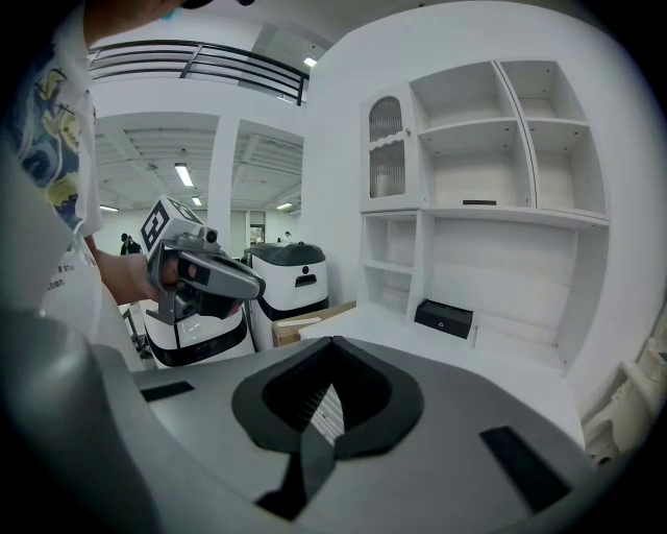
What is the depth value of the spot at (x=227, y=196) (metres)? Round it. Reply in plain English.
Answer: The distance between the lens and the spot at (x=227, y=196) is 1.21 m.
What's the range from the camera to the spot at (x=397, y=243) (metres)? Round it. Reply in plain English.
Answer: From where the picture was taken, the spot at (x=397, y=243) is about 0.86 m away.
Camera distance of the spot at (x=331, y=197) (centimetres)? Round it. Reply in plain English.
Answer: From the lens, the spot at (x=331, y=197) is about 128 cm away.
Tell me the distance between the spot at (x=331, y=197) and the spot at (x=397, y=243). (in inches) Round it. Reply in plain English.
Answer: From the spot at (x=331, y=197) to the spot at (x=397, y=243) it is 28 in.
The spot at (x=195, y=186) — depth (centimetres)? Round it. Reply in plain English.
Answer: From the viewpoint of this photo, the spot at (x=195, y=186) is 276 cm away.
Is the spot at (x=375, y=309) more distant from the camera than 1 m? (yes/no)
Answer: no
